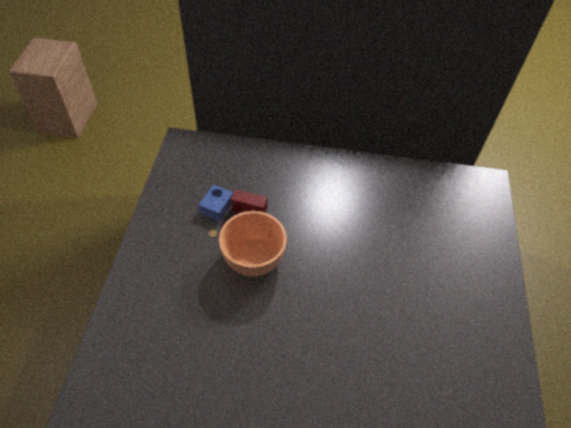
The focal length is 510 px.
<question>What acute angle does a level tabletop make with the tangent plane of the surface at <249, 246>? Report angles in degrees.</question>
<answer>About 0°</answer>
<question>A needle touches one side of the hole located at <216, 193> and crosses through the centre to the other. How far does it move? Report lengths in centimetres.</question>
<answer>About 2.8 cm</answer>
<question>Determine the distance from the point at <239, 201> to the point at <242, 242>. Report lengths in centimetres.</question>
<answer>About 10.1 cm</answer>
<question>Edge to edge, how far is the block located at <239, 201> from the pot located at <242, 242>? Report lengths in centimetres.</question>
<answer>About 3.8 cm</answer>
